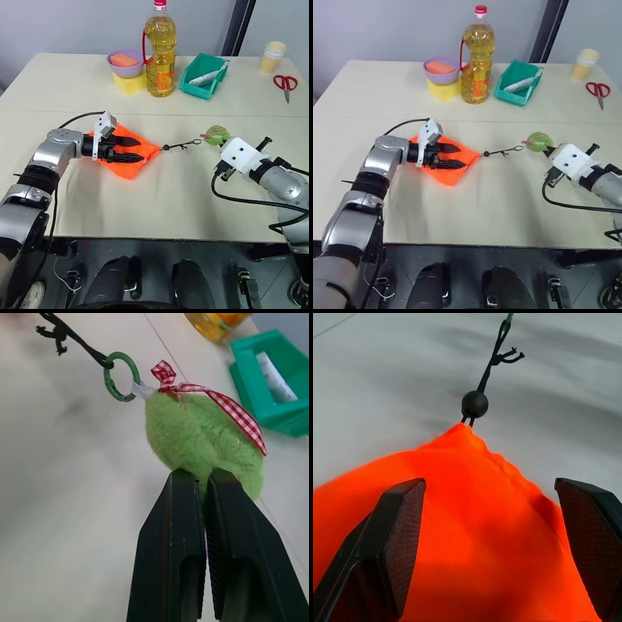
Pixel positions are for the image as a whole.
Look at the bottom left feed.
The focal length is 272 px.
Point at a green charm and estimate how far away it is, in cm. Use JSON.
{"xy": [203, 440], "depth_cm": 9.9}
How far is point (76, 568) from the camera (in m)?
0.137
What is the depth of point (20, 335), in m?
0.173
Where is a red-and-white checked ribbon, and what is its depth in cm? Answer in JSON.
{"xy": [216, 403], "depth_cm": 11.8}
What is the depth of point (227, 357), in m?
0.413
